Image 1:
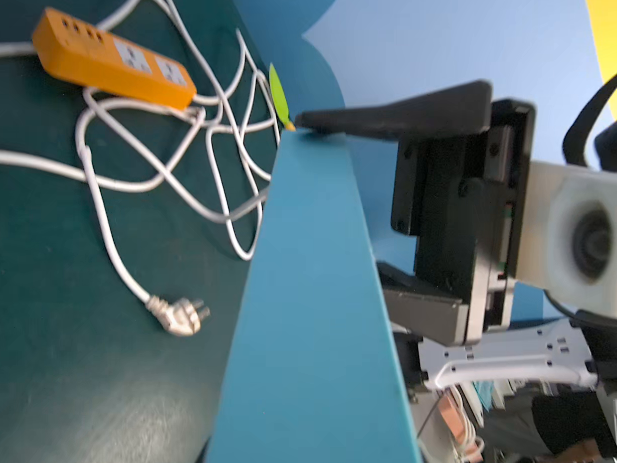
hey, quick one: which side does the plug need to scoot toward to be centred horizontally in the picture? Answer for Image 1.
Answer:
right
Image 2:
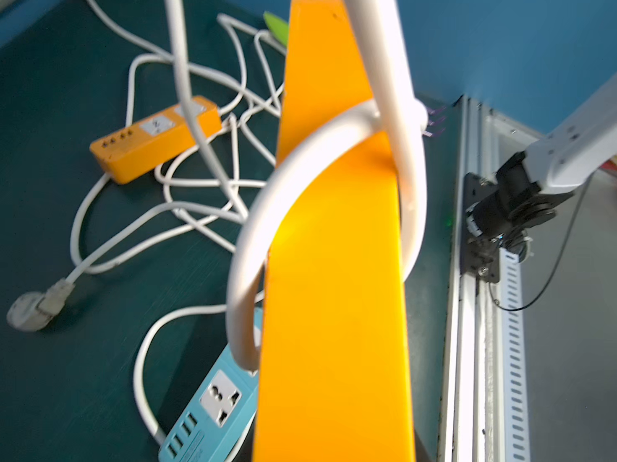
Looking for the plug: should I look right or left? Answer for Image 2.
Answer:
left
